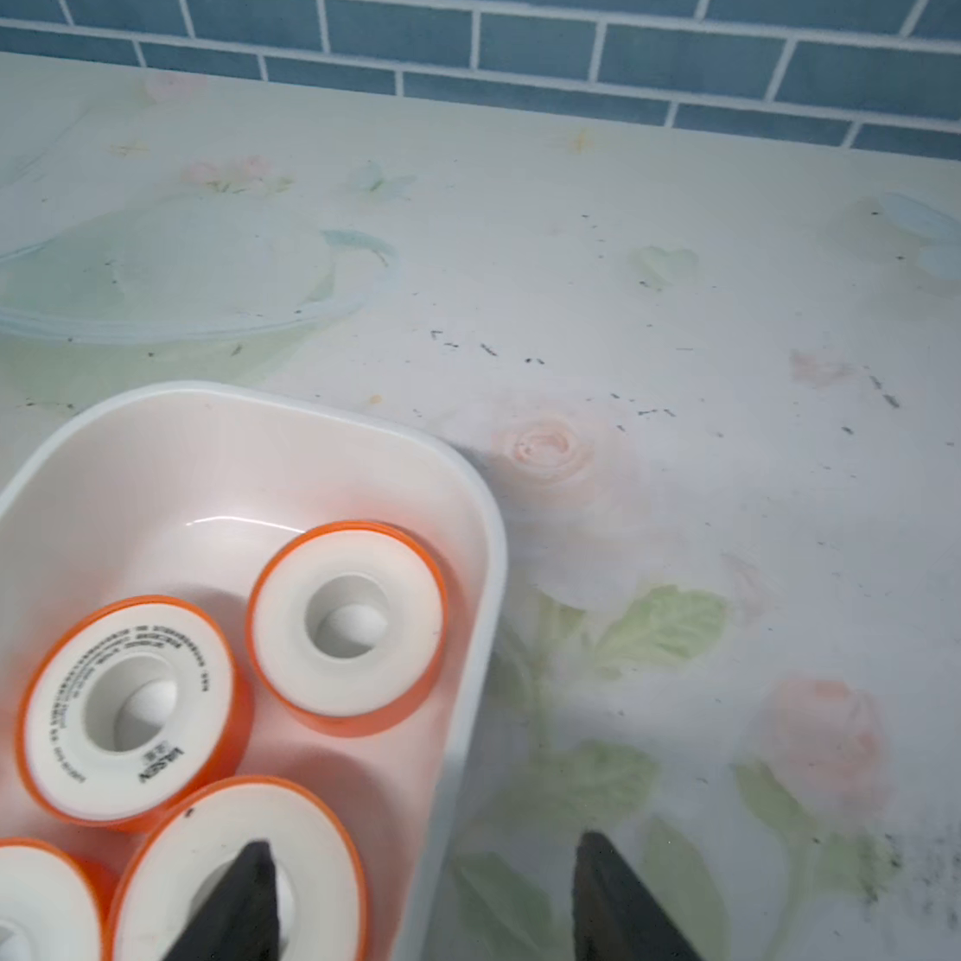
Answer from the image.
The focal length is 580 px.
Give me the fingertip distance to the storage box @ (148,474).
approx. 0.189 metres
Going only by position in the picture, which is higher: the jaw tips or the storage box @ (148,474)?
the storage box @ (148,474)
